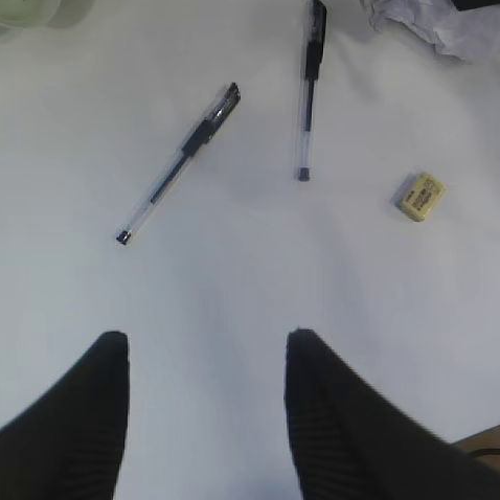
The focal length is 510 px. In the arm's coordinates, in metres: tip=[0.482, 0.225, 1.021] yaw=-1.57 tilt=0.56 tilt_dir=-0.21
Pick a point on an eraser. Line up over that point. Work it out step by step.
Eraser: pixel (421, 196)
Where the gripper would land: (158, 337)
Gap right in the picture ≈ 0.198 m
Gap up in the picture ≈ 0.108 m
Picture right, in the arm's axes = (cos(yaw), sin(yaw)) = (cos(-1.57), sin(-1.57)) = (0.001, -1.000)
Picture up, in the arm's axes = (-sin(yaw), cos(yaw)) = (1.000, 0.001)
Move = gap right × picture right + gap up × picture up = 0.198 × (0.001, -1.000) + 0.108 × (1.000, 0.001) = (0.108, -0.198) m
New position = tip + move = (0.482, 0.225) + (0.108, -0.198) = (0.590, 0.027) m
Distance to move = √(0.108² + (-0.198)²) = 0.226 m
Lined up before the move (within 0.02 m)? 0.226 ≥ 0.02, so no
